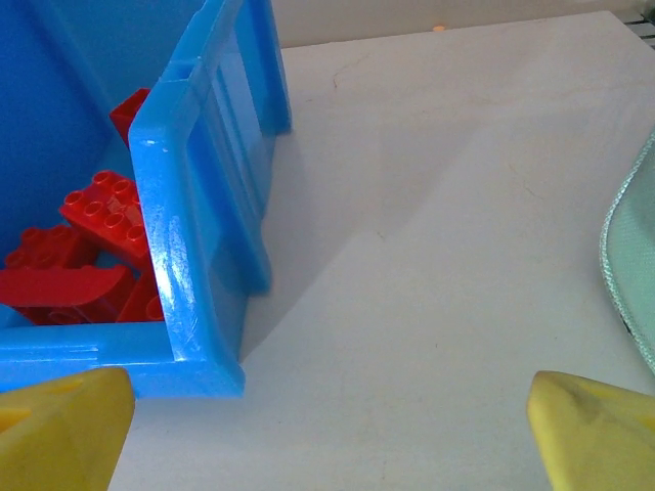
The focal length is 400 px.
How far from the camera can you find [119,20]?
0.251 metres

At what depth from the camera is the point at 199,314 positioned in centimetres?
11.6

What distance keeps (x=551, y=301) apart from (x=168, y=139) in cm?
16.8

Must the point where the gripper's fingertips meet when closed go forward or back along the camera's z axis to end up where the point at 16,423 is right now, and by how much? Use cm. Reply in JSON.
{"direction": "back", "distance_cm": 2.7}

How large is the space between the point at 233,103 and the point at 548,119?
20.6cm

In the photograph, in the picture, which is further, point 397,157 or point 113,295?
point 397,157

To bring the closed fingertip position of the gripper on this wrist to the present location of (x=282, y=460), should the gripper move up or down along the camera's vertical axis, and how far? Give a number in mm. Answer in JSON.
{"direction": "down", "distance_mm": 47}

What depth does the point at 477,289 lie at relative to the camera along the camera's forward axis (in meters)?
0.187

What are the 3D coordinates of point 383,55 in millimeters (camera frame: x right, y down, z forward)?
(50, -164, 346)

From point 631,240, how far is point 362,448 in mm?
129

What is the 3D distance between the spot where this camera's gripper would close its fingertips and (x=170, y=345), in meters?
0.057

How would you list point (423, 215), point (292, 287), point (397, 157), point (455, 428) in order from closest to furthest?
point (455, 428)
point (292, 287)
point (423, 215)
point (397, 157)

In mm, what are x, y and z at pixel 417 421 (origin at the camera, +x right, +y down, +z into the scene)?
(35, 67, 153)

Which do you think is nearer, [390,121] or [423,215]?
[423,215]

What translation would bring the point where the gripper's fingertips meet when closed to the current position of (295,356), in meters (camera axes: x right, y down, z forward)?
(-0.015, 0.015, 0.082)

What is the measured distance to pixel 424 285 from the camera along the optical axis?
0.628 feet

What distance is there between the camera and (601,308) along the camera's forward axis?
173 mm

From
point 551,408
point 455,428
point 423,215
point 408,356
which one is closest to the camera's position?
point 551,408

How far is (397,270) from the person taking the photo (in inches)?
7.83

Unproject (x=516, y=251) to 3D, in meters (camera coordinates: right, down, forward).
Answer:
(0.094, 0.003, 0.198)

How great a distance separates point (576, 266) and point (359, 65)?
9.39 inches

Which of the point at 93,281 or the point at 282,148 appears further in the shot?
the point at 282,148

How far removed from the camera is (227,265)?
0.556 ft

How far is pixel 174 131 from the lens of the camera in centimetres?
10.2

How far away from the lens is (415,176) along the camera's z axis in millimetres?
242

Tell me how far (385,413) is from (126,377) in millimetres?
100

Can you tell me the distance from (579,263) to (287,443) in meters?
0.155
